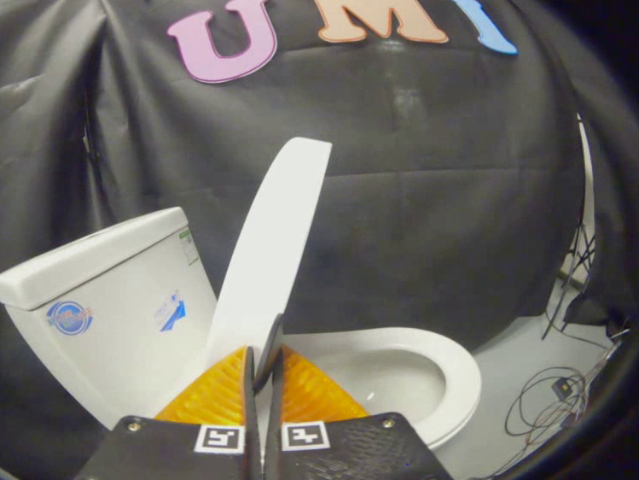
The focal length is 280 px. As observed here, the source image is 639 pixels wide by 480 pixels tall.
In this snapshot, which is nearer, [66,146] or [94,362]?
[94,362]

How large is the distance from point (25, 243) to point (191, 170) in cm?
48.6

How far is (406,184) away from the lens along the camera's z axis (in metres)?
0.639

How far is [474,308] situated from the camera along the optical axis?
0.722 meters

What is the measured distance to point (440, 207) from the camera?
0.644 meters

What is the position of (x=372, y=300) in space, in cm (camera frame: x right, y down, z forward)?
(14.8, 18.4, 73.7)

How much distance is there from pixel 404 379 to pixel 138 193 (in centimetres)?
77.4

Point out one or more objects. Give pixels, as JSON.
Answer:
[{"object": "white lid", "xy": [268, 250]}]

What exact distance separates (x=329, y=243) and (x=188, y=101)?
1.934 feet

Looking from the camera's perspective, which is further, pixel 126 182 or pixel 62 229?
pixel 126 182

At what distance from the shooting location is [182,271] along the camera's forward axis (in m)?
0.415

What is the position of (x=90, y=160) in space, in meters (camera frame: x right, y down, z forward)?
(-0.595, -0.254, 0.536)

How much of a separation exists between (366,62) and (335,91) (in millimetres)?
126

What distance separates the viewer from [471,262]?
2.223 ft

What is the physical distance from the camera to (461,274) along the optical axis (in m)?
0.691

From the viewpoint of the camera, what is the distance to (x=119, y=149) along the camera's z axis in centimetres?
57.3

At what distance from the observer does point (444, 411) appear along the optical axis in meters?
0.287

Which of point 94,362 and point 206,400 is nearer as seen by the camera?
point 206,400
